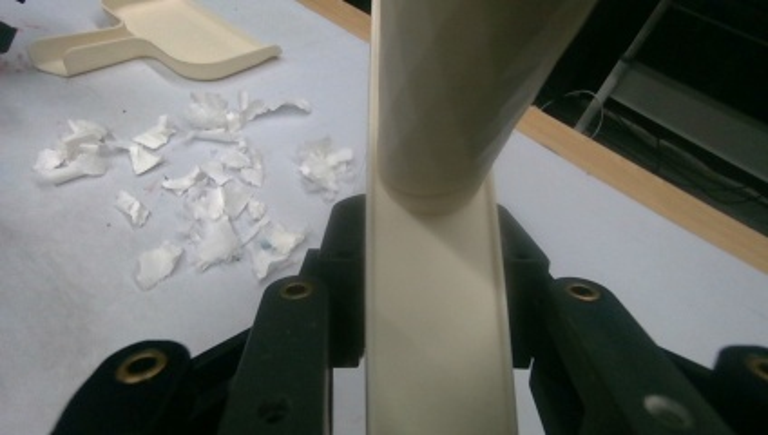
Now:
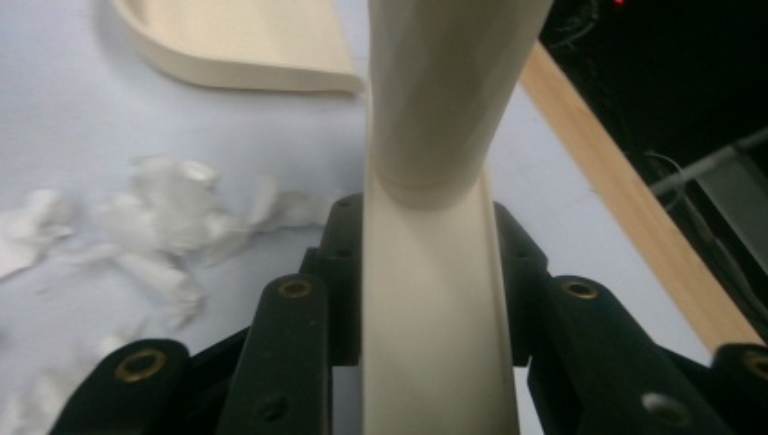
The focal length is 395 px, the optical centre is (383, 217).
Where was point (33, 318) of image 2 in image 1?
[174, 155]
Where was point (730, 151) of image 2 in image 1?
[621, 64]
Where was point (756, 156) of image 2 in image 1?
[642, 60]
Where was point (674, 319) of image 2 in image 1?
hidden
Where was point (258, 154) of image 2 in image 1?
[238, 98]
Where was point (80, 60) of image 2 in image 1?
[151, 84]
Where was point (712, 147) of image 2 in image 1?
[609, 67]
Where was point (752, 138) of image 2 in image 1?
[632, 48]
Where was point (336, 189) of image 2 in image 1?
[278, 102]
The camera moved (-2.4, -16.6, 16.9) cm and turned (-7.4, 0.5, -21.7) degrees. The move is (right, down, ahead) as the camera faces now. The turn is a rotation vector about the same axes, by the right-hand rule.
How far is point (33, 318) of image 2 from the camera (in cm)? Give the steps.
Same point in image 1: (174, 155)
Lens distortion: small
With the camera's turn undone = (174, 155) rotated by (7.4, -0.5, 21.7) degrees = (210, 24)
Disparity in y = 24 − 318 = -294 px
Pixels from centre = 24 − 217 = -193 px
Depth = (focal length × move down − pixels from centre × move ahead) ÷ disparity = (395 × (-16.6) − (-193) × 16.9) ÷ (-294) = (-6557 − (-3261.7)) ÷ (-294) = -3295.3 ÷ (-294) = 11.2 cm
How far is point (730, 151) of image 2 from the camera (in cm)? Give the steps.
Same point in image 1: (621, 64)
Lens distortion: small
With the camera's turn undone = (621, 64) rotated by (7.4, -0.5, 21.7) degrees = (678, 109)
Disparity in x = 678 − 730 = -52 px
Pixels from centre = 678 − 383 = 295 px
Depth = (focal length × move right − pixels from centre × move ahead) ÷ disparity = (395 × (-2.4) − 295 × 16.9) ÷ (-52) = (-948 − 4985.5) ÷ (-52) = -5933.5 ÷ (-52) = 114.1 cm
